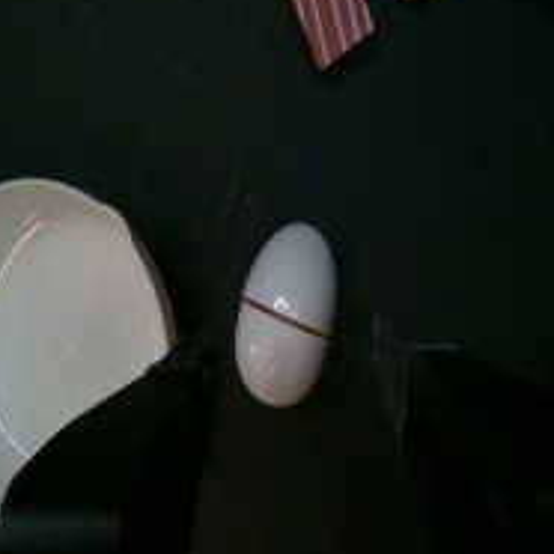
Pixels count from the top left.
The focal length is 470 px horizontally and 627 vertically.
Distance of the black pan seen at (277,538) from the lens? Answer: not in frame
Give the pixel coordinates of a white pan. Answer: (28,323)
